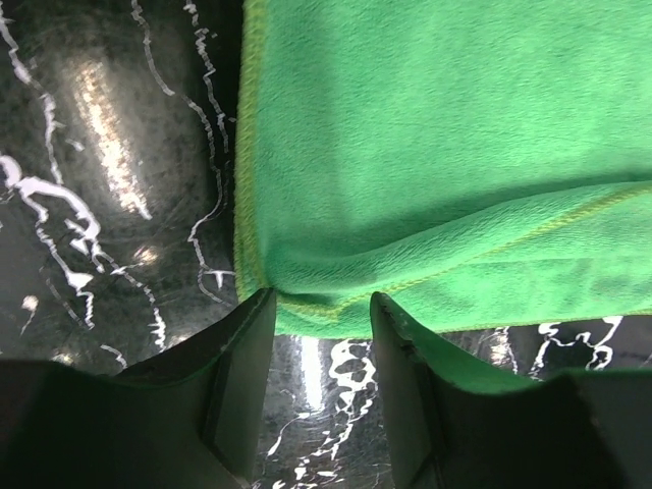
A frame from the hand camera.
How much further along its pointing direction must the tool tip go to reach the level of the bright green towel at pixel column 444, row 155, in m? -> The bright green towel at pixel column 444, row 155 is 0.042 m ahead.
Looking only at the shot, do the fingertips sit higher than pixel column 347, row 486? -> Yes.
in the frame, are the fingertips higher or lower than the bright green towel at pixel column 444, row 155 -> In the frame, the fingertips appear lower than the bright green towel at pixel column 444, row 155.
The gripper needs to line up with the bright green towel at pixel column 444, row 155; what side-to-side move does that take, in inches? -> Approximately 1.8 in right.
